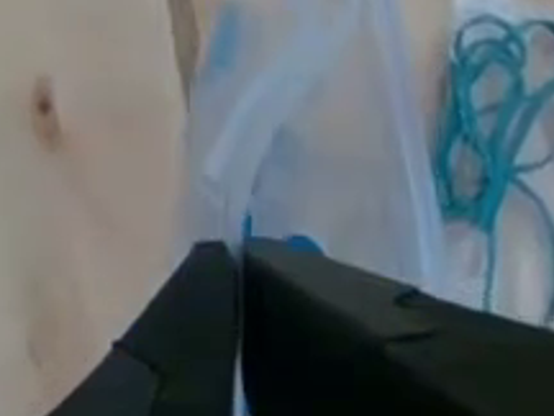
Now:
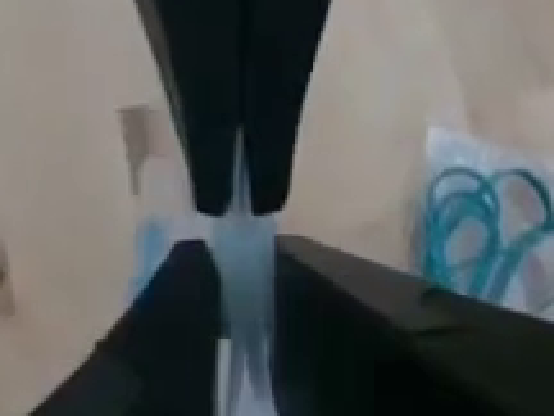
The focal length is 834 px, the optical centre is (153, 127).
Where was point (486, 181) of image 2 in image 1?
[512, 30]
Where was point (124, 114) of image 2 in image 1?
out of view
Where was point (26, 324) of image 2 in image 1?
[71, 153]
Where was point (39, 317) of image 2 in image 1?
[84, 146]
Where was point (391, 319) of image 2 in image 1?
on the gripper
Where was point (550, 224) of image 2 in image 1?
out of view
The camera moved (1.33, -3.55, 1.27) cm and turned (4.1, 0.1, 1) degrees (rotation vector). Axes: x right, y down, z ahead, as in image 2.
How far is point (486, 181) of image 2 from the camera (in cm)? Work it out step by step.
Same point in image 1: (512, 30)
Lens distortion: small
Corrected for the turn = (512, 30) rotated by (-4.1, -0.1, -1) degrees = (507, 84)
Disparity in y = 84 - 181 = -97 px
Pixels from centre = 84 - 127 = -43 px
Depth = (focal length × move down - pixels from centre × move ahead) / disparity = (834 × (-3.55) - (-43) × 1.27) / (-97) = (-2960.7 - (-54.61)) / (-97) = -2906.09 / (-97) = 30.0 cm
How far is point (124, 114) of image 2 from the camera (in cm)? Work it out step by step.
Same point in image 1: out of view, so can't triangulate
Depth by eye ≈ 30.8 cm
